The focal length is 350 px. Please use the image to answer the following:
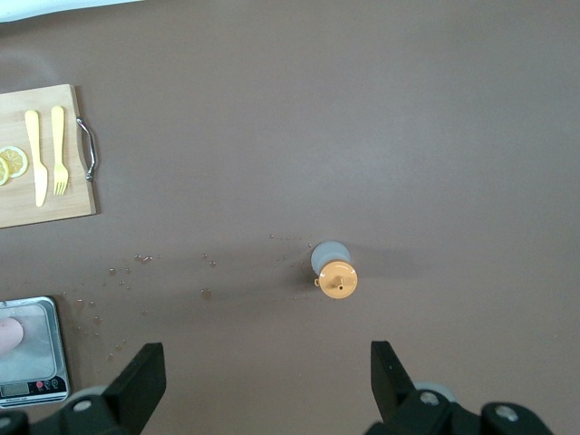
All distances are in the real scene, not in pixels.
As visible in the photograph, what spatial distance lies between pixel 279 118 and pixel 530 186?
46.5 cm

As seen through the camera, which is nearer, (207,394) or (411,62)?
(411,62)

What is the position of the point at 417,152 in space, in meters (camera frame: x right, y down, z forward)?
(0.224, -0.119, 0.626)

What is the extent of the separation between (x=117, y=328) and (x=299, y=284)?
0.362m

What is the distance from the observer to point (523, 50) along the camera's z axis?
60.7 centimetres

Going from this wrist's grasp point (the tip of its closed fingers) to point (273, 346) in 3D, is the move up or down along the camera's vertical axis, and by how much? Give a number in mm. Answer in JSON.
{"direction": "down", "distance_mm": 180}

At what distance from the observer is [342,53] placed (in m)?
0.622

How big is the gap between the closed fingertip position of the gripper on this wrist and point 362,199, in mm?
501

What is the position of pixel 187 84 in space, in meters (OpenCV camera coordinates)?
(-0.192, -0.245, 0.637)

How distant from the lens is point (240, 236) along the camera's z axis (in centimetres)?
64.9

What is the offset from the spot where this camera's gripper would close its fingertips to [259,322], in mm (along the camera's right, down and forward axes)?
(-50, 134, 493)

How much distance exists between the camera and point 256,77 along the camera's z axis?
0.631 metres

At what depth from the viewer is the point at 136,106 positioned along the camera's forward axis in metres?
0.643

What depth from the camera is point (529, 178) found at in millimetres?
619

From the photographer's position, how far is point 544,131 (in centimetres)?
61.3

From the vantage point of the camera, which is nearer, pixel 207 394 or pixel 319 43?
pixel 319 43

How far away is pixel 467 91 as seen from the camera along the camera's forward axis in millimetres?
616

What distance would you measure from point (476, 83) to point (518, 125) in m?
0.106

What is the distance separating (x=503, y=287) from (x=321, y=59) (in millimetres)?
528

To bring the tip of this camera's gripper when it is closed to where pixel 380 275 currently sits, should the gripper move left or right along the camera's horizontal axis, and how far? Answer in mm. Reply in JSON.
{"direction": "right", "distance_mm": 172}

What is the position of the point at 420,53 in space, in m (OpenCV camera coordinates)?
(0.226, -0.294, 0.616)

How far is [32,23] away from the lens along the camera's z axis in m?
0.643

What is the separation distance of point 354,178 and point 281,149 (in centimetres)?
14.3

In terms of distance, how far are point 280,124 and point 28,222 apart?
1.657ft
